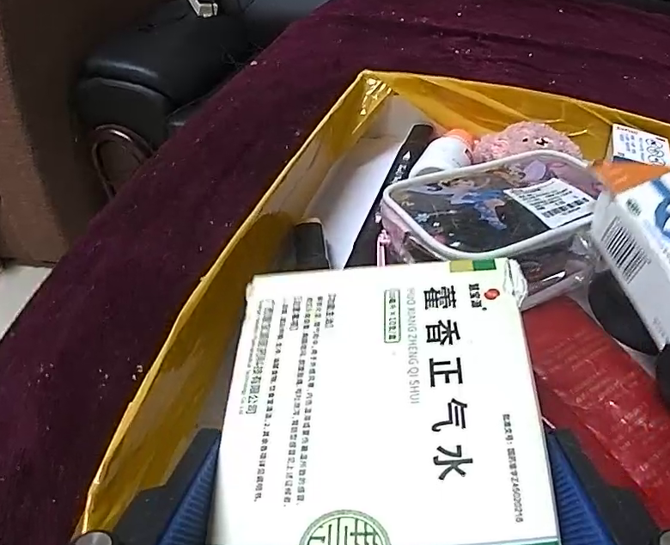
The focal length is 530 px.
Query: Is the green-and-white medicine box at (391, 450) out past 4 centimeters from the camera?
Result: yes
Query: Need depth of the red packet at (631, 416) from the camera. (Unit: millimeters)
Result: The camera is 143 millimeters from the red packet at (631, 416).
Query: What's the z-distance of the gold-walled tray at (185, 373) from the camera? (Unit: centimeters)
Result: Approximately 16.0 centimeters.
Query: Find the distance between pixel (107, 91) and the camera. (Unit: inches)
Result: It's about 45.8 inches away.
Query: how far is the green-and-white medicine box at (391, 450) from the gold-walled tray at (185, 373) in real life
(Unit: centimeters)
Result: The distance is about 8.3 centimeters.
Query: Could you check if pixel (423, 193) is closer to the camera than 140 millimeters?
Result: no
